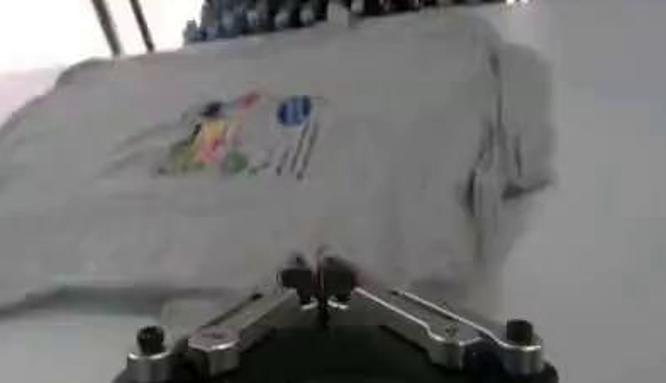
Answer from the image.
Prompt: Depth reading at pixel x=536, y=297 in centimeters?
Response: 29.5 cm

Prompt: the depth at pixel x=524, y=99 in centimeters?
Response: 45.4 cm

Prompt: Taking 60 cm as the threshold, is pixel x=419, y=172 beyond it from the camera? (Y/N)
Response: N

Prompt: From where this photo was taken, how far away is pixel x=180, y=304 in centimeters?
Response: 33.5 cm

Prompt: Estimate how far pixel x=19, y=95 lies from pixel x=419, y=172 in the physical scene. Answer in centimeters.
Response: 60.6 cm

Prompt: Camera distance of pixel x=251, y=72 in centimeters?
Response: 62.4 cm

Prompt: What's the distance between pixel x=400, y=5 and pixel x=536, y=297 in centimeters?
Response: 122.8 cm

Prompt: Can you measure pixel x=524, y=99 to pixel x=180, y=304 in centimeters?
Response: 30.6 cm

